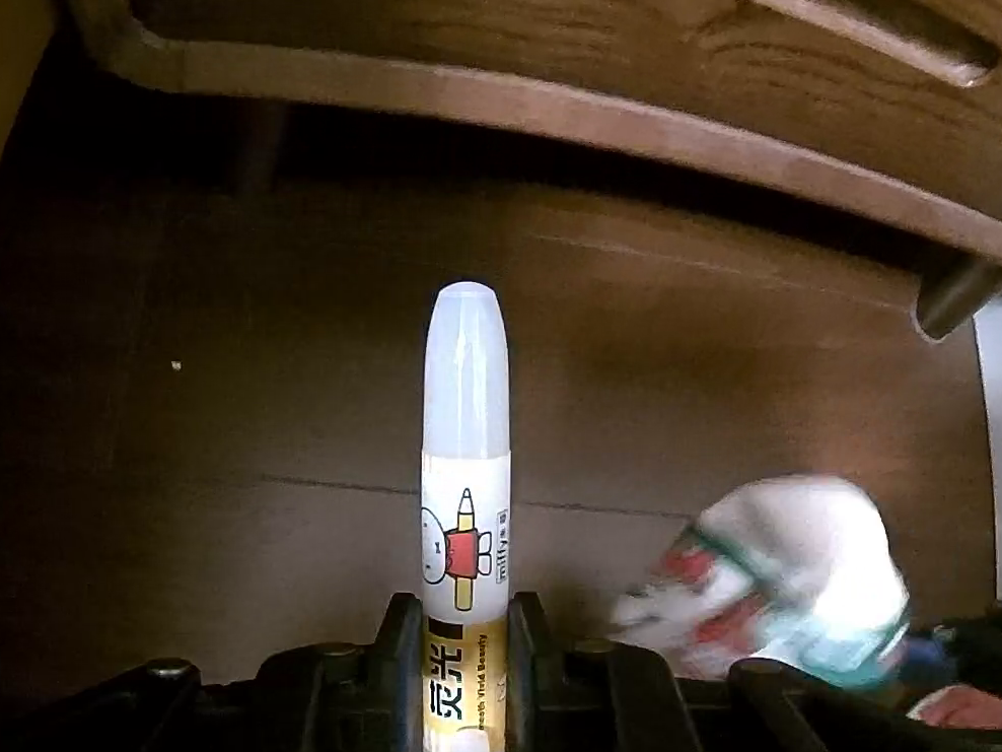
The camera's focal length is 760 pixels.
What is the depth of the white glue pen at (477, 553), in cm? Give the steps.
Real span ≈ 1.4 cm
Edge pixels: (422, 553), (509, 553)
Apparent span = 509 − 422 = 87 px
Depth = focal length × real span ÷ apparent span = 760 × 1.4 ÷ 87 = 12.2 cm
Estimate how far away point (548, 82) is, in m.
0.253
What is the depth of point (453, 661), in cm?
12.2
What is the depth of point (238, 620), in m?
0.317
